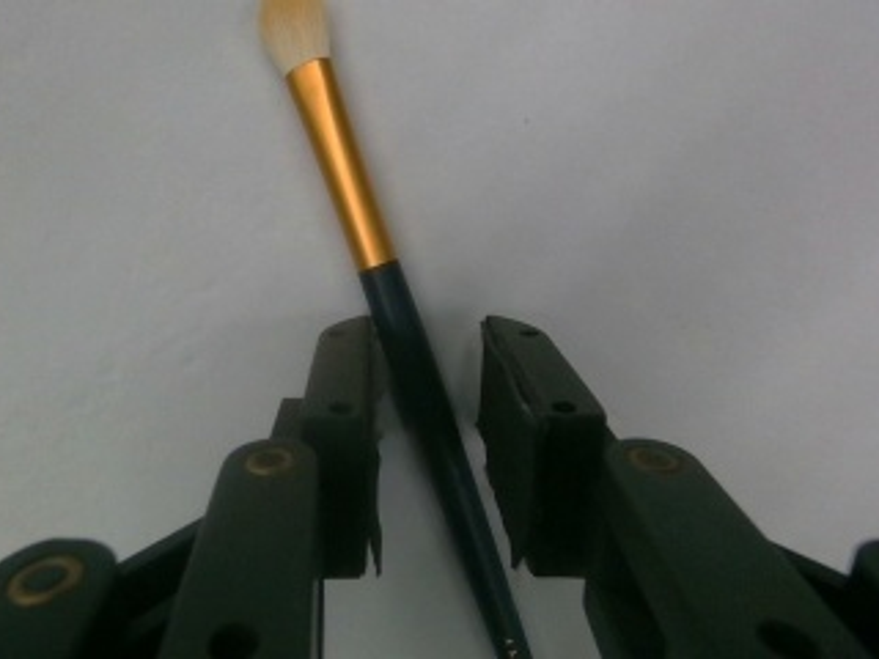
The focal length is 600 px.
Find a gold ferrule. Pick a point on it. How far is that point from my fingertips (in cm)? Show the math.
Where the fingertips would meet: pixel (426, 363), depth ~ 11.2 cm
Gold ferrule: pixel (311, 78), depth ~ 10.3 cm
Ahead = object depth - fingertip depth = 10.3 - 11.2 = -0.9 cm
Right of the fingertips ~ -2.1 cm
Down from the fingertips ~ -5.0 cm
Distance = sqrt(ahead**2 + right**2 + down**2) = sqrt((-0.9)**2 + (-2.1)**2 + (-5.0)**2) = 5.5 cm
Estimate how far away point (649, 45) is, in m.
0.11
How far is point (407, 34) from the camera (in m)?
0.11
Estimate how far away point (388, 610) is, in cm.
11.5
